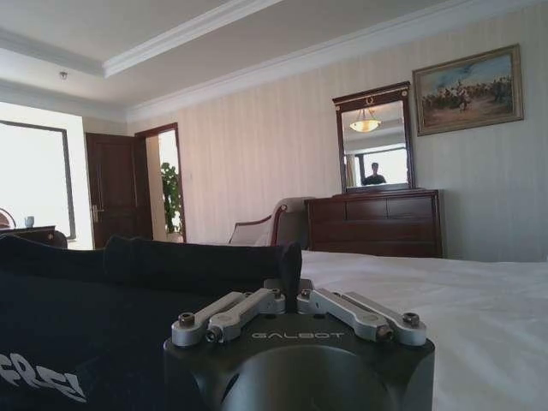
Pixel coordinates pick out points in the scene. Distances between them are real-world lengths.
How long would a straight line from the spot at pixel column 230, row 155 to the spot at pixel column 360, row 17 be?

Approx. 2.10 m

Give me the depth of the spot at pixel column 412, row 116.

Approx. 3.09 m

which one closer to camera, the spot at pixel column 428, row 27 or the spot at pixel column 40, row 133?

The spot at pixel column 428, row 27

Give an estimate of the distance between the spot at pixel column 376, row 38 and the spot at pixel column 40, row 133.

Approx. 4.70 m

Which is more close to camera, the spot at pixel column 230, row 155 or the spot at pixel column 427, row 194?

The spot at pixel column 427, row 194

